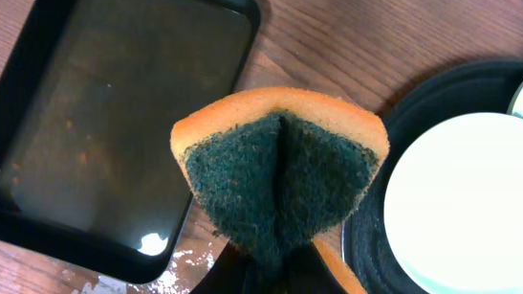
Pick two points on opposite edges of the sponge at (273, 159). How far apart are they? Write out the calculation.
Physical size: about 3.9 cm
Edge pixels: (208, 214), (343, 102)
Size in the image = sqrt((343 - 208)^2 + (214 - 102)^2) = 175 px
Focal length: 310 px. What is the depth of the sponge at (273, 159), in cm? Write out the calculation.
Depth = focal length * physical size / size in the image = 310 * 3.9 / 175 = 6.9 cm
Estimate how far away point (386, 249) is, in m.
0.312
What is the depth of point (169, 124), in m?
0.302
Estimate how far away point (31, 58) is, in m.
0.275
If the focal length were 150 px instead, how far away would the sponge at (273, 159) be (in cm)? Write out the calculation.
Depth = focal length * physical size / size in the image = 150 * 3.9 / 175 = 3.3 cm
